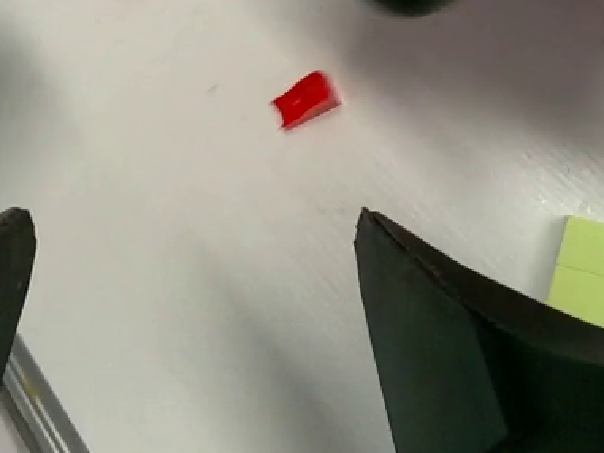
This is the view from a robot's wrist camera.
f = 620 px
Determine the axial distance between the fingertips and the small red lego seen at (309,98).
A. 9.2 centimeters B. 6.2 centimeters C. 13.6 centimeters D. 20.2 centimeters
C
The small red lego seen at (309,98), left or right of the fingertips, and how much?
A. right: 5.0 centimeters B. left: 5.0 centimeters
A
